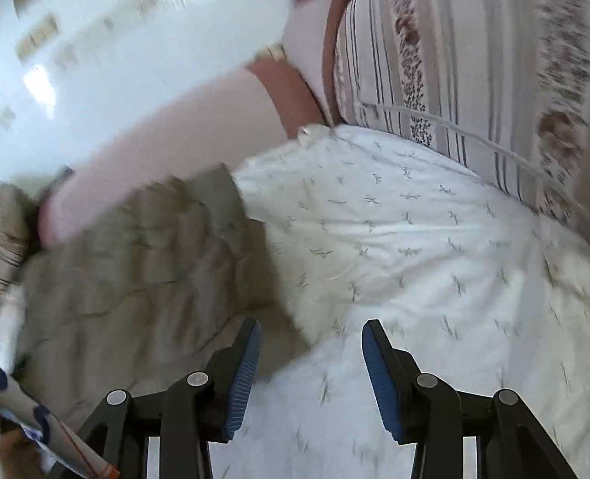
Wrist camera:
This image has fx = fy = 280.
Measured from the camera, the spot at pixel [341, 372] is 20.7 centimeters away.
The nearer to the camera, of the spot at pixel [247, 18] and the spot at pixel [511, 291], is the spot at pixel [511, 291].
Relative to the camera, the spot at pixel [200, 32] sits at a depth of 64.1 centimeters.
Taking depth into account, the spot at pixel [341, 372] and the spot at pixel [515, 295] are 16.9 centimeters apart.
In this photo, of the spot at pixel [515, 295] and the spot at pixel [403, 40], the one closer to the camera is the spot at pixel [515, 295].
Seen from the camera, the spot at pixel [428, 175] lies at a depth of 36.6 centimeters.
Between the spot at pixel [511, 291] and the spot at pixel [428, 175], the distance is 22.0 centimeters.
